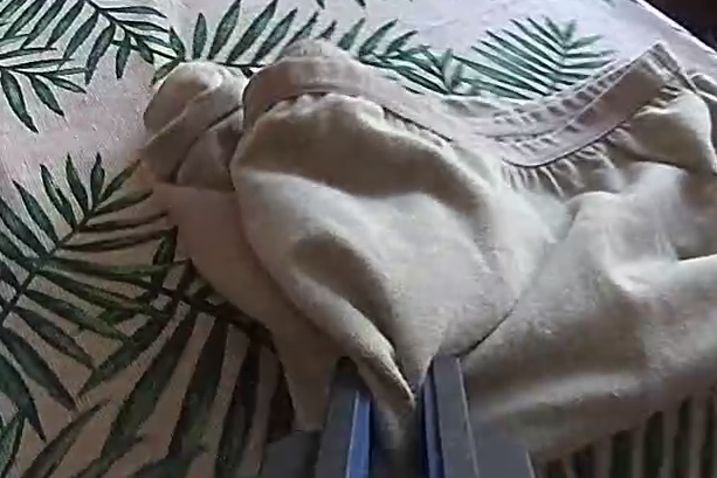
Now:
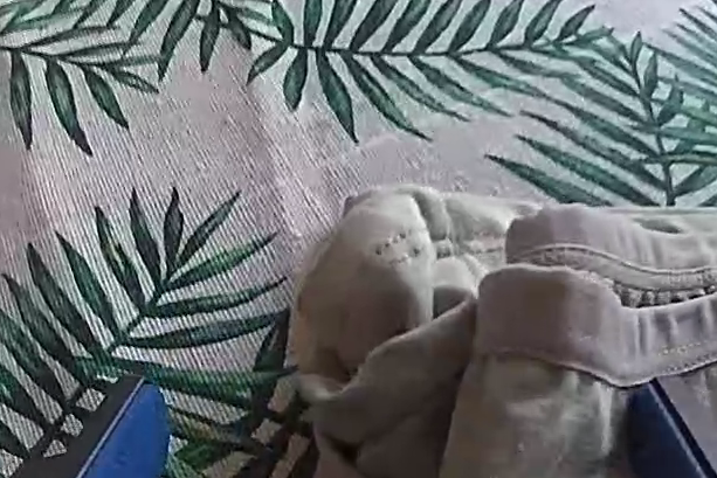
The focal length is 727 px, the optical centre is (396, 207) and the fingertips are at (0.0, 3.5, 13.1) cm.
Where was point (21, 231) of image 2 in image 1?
out of view
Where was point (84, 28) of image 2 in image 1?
[29, 48]
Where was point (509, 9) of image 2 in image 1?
[348, 35]
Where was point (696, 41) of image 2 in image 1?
[497, 53]
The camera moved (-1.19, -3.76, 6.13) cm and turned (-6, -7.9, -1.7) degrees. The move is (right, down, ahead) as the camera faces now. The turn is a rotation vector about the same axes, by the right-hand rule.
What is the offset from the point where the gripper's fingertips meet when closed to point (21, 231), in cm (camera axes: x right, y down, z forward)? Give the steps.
Same point in image 1: out of view, so can't triangulate
Estimated depth ≈ 14.8 cm
Right of the camera ≈ -8.4 cm
Down from the camera ≈ 0.5 cm
From the fingertips = (right, down, depth) - fingertips = (-8.4, 0.5, 14.8) - (0.0, 3.5, 13.1) = (-8.4, -3.0, 1.7) cm
Between the fingers? no
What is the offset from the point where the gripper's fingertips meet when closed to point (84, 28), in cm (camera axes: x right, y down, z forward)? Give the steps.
Same point in image 1: (29, 48)
Lens distortion: too large to triangulate
Estimated depth ≈ 19.1 cm
Right of the camera ≈ -9.0 cm
Down from the camera ≈ -5.2 cm
From the fingertips = (right, down, depth) - fingertips = (-9.0, -5.2, 19.1) - (0.0, 3.5, 13.1) = (-9.0, -8.7, 6.0) cm
Between the fingers? no
